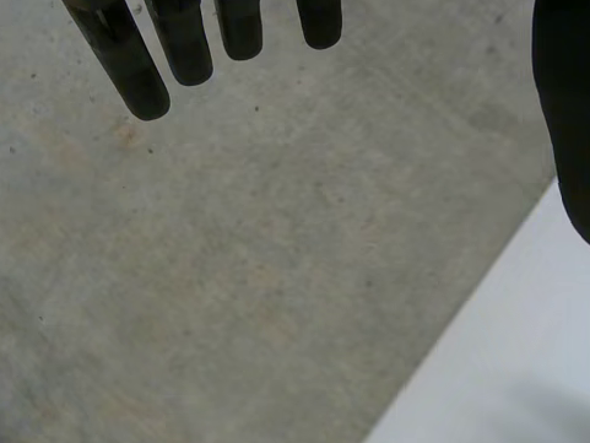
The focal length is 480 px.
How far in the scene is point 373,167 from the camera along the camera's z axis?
1.760 ft

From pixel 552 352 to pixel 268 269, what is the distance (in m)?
0.29

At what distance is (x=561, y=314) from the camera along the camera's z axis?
353 mm

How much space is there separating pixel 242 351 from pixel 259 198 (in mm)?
164

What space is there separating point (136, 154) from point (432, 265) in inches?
13.60

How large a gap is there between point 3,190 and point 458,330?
49.8 cm

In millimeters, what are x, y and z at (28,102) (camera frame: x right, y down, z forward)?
(-282, -127, 524)

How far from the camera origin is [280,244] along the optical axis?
0.53m

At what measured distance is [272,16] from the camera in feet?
1.78

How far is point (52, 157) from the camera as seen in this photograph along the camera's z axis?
1.712ft

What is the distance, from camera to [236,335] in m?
0.52

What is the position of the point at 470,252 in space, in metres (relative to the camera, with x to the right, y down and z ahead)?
(0.199, 0.035, 0.535)

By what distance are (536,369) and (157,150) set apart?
0.42 m

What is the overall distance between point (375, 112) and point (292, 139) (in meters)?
0.10

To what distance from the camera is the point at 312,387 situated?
520 millimetres

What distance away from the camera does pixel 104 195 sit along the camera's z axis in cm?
52.2

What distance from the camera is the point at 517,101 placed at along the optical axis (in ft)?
1.80

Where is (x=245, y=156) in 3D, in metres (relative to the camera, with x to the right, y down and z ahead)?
(-0.053, -0.072, 0.531)
